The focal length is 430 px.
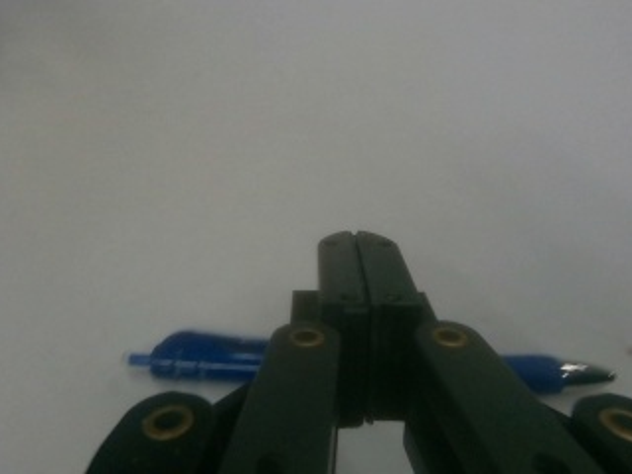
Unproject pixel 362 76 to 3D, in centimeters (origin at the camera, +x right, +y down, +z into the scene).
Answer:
(2.2, -7.5, 20.0)

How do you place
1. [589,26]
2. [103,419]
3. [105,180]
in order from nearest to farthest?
[103,419] < [105,180] < [589,26]

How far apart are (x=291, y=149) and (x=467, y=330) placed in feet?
0.419

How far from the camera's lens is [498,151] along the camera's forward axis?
17.5 centimetres

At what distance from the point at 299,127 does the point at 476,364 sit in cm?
14.5

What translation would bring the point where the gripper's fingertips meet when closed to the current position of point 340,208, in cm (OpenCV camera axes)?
(0.1, -1.8, 5.6)

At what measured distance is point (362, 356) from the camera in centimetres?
7.7

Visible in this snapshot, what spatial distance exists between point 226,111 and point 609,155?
0.531ft

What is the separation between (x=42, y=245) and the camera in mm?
170

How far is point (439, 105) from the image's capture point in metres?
0.188

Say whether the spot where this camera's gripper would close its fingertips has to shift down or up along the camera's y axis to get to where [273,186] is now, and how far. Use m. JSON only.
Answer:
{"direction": "up", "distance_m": 0.027}

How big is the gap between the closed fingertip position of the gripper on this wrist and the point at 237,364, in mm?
41

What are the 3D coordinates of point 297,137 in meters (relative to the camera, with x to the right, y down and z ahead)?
(-0.008, -0.043, 0.186)

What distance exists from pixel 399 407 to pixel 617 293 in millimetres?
111

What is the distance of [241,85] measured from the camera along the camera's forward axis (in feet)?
0.663

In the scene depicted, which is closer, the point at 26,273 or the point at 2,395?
the point at 2,395

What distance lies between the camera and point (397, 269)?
0.292ft

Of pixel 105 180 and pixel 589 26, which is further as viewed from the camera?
pixel 589 26

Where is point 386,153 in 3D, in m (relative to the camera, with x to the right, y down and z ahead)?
(0.029, -0.035, 0.179)

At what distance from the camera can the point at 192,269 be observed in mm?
160

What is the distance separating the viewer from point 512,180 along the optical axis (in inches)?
6.61

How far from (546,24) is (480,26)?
31 mm

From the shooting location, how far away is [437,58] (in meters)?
0.201

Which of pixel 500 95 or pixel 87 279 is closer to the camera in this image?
pixel 87 279

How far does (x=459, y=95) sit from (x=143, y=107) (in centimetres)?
14.5

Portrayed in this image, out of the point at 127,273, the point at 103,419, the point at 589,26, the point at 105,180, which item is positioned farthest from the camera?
the point at 589,26

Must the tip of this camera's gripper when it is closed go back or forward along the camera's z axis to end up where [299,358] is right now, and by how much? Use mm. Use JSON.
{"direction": "back", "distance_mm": 47}
